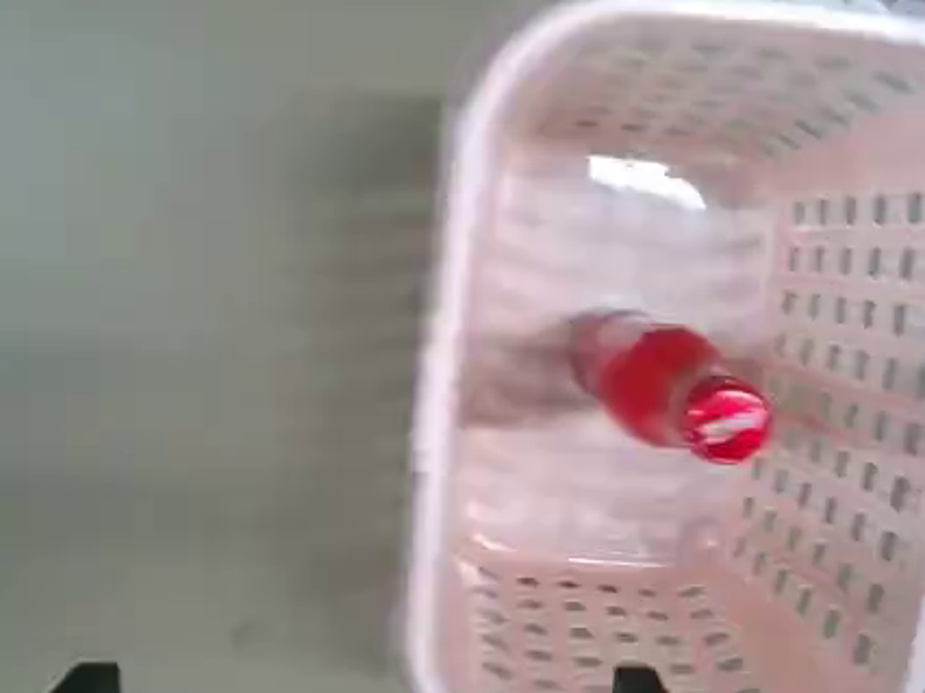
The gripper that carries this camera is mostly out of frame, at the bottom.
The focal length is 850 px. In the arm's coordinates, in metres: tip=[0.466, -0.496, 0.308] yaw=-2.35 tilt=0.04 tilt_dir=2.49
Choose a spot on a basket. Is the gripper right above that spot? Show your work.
Basket: pixel (439, 505)
Spot straight below the gripper: (408, 400)
Gap right in the image ≈ 0.015 m
Gap up in the image ≈ -0.010 m
Image right, in the arm's axes = (cos(yaw), sin(yaw)) = (cos(-2.35), sin(-2.35)) = (-0.703, -0.711)
Image up, in the arm's axes = (-sin(yaw), cos(yaw)) = (0.711, -0.703)
Move = gap right × image right + gap up × image up = 0.015 × (-0.703, -0.711) + (-0.010) × (0.711, -0.703) = (-0.018, -0.004) m
Goal = tip + move = (0.466, -0.496) + (-0.018, -0.004) = (0.448, -0.500) m
Length of the move = √((-0.018)² + (-0.004)²) = 0.018 m
Lined up (within 0.02 m)? 0.018 < 0.02, so yes
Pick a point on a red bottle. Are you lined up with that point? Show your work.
Red bottle: pixel (667, 383)
Spot straight below the gripper: (408, 400)
Gap right in the image ≈ 0.097 m
Gap up in the image ≈ 0.033 m
Image right, in the arm's axes = (cos(yaw), sin(yaw)) = (cos(-2.35), sin(-2.35)) = (-0.703, -0.711)
Image up, in the arm's axes = (-sin(yaw), cos(yaw)) = (0.711, -0.703)
Move = gap right × image right + gap up × image up = 0.097 × (-0.703, -0.711) + 0.033 × (0.711, -0.703) = (-0.045, -0.092) m
Goal = tip + move = (0.466, -0.496) + (-0.045, -0.092) = (0.421, -0.588) m
Length of the move = √((-0.045)² + (-0.092)²) = 0.102 m
Lined up (within 0.02 m)? 0.102 ≥ 0.02, so no
